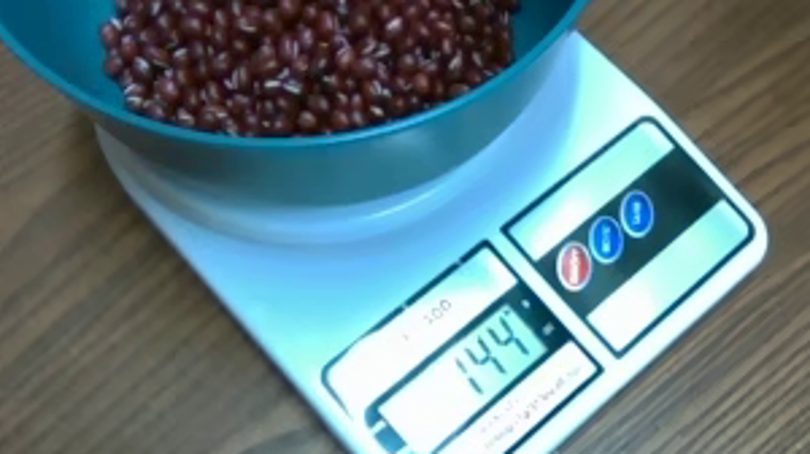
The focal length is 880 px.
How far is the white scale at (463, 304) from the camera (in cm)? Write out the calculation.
True size ≈ 14.9 cm
Edges: (266, 347), (601, 57)
Apparent size = √((601 − 266)² + (347 − 57)²) = 443 px
Distance from the camera = focal length × true size ÷ apparent size = 880 × 14.9 ÷ 443 = 29.6 cm
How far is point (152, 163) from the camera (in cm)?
22.5
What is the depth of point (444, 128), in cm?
20.6
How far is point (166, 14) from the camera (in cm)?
25.8
